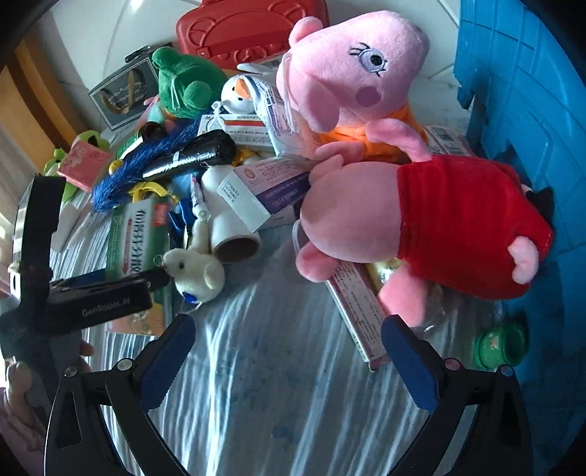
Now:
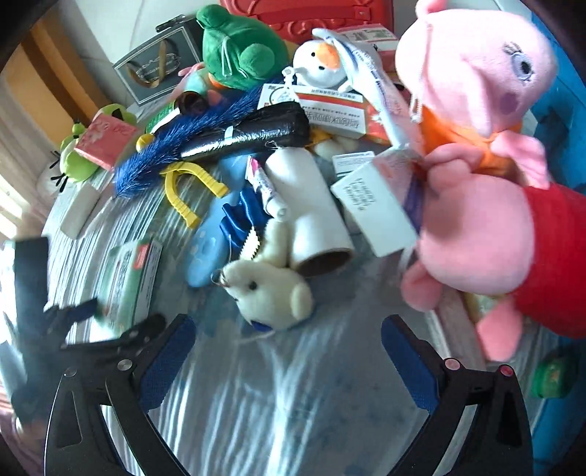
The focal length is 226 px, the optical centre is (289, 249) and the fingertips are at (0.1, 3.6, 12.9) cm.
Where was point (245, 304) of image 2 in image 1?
[177, 280]
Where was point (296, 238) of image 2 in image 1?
[213, 231]
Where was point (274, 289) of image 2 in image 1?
[195, 267]
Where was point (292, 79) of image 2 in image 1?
[219, 110]
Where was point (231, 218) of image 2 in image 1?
[174, 221]
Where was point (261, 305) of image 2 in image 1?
[187, 279]
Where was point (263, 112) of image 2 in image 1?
[200, 139]
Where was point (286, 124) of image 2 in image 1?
[213, 148]
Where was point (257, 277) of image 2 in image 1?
[183, 259]
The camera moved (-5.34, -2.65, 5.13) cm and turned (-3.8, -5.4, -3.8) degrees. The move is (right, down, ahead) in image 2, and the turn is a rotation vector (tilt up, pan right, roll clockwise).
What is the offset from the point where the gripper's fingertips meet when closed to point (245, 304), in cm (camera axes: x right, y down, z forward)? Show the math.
Match in image 1: (177, 280)
Lens distortion: small
With the camera's turn undone = (177, 280) rotated by (3.8, 5.4, 3.8) degrees = (202, 257)
Shift in y = 257 − 304 = -47 px
Pixels from centre = 257 − 249 = 8 px
Depth = (focal length × move down − pixels from centre × move ahead) ÷ shift = (226 × (-2.65) − 8 × 5.13) ÷ (-47) = (-598.9 − 41.04) ÷ (-47) = -639.94 ÷ (-47) = 13.6 cm
Right of the camera = (x − centre x) × depth ÷ focal length = (245 − 289) × 13.6 ÷ 226 = -2.6 cm
Down from the camera = (y − centre y) × depth ÷ focal length = (304 − 249) × 13.6 ÷ 226 = 3.3 cm
From the fingertips = (right, down, depth) − fingertips = (-2.6, 3.3, 13.6) − (0.1, 3.6, 12.9) = (-2.7, -0.3, 0.7) cm
If I closed now, would that point be between the fingertips? maybe
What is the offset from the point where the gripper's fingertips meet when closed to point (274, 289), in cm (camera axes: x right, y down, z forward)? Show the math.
Match in image 1: (195, 267)
Lens distortion: too large to triangulate
Depth by eye ≈ 13.6 cm
Right of the camera = (x − centre x) × depth ÷ focal length = (274 − 289) × 13.6 ÷ 226 = -0.9 cm
Down from the camera = (y − centre y) × depth ÷ focal length = (289 − 249) × 13.6 ÷ 226 = 2.4 cm
From the fingertips = (right, down, depth) − fingertips = (-0.9, 2.4, 13.6) − (0.1, 3.6, 12.9) = (-1.0, -1.2, 0.7) cm
If I closed now, would that point be between the fingertips? maybe
